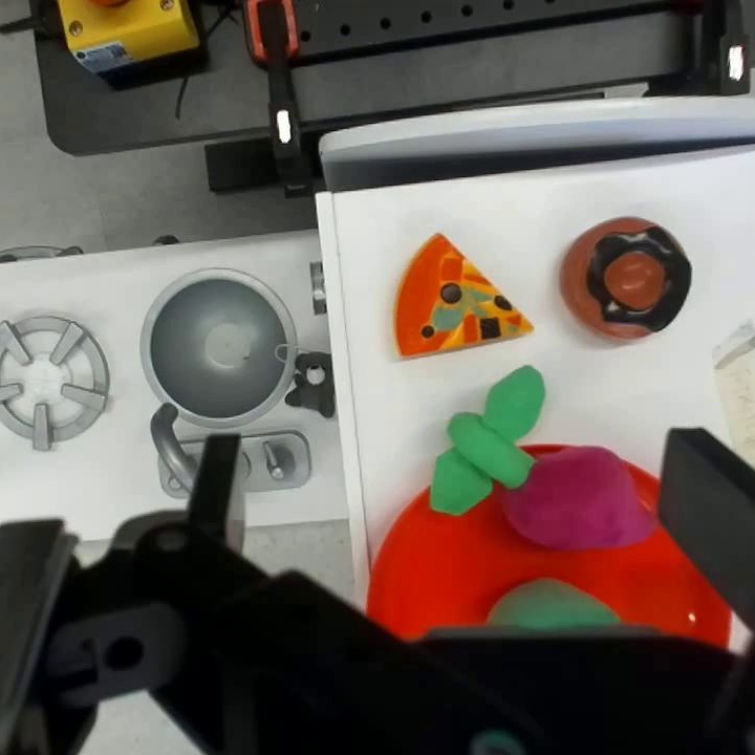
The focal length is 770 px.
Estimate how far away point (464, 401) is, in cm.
41.2
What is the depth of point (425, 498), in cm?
39.9
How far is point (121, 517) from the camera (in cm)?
82.7
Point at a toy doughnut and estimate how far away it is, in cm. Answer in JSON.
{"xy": [622, 280], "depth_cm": 37.2}
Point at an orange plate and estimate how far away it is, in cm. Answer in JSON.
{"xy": [428, 578], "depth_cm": 40.9}
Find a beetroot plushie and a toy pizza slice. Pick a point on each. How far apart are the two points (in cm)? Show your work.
Beetroot plushie: pixel (580, 500), depth ≈ 36.6 cm
Toy pizza slice: pixel (454, 305), depth ≈ 39.1 cm
Gap in the image plane ≈ 11.0 cm
Depth gap = 39.1 - 36.6 = 2.5 cm
Total distance = √(gap in the image plane² + depth gap²) = √(11.0² + 2.5²) = 11.3 cm
